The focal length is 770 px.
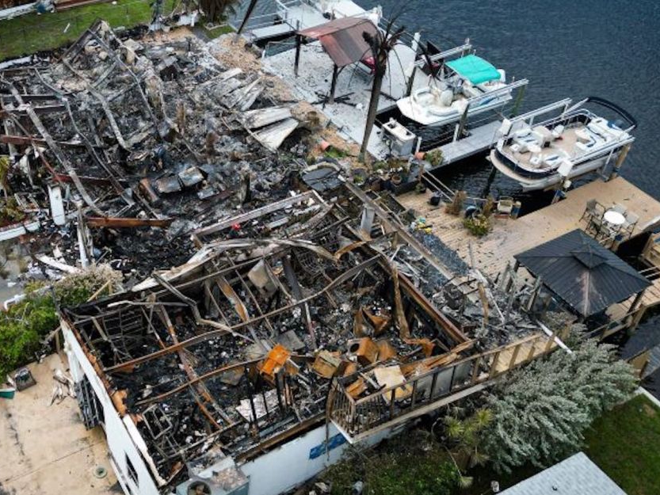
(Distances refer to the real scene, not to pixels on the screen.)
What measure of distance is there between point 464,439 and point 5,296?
14.7 metres

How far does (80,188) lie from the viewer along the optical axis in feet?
86.1

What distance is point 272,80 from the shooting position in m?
35.4

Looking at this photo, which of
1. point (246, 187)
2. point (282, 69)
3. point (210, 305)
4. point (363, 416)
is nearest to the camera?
point (363, 416)

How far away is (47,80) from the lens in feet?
106

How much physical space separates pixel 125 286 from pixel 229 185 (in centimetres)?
669

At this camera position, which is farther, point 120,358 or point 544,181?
point 544,181

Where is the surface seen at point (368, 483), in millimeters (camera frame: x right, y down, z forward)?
(954, 5949, 19548)

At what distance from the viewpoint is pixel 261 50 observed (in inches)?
1470

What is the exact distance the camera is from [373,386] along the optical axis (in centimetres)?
1948

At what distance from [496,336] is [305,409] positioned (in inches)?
268

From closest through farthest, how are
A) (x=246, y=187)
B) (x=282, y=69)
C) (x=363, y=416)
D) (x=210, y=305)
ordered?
(x=363, y=416)
(x=210, y=305)
(x=246, y=187)
(x=282, y=69)

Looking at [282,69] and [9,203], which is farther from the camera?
[282,69]

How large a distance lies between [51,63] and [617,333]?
25766 millimetres

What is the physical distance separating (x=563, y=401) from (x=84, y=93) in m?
22.3

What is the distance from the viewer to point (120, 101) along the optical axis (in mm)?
31126

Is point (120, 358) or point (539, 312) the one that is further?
point (539, 312)

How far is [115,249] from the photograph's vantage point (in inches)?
1002

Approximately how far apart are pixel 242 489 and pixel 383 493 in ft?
12.2

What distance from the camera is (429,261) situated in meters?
23.3

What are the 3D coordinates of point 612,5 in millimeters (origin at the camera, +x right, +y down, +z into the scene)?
(15955, -13653, 44464)

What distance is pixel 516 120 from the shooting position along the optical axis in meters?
30.9

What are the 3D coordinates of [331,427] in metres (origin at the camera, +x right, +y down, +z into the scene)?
(0.04, 4.39, 18.88)
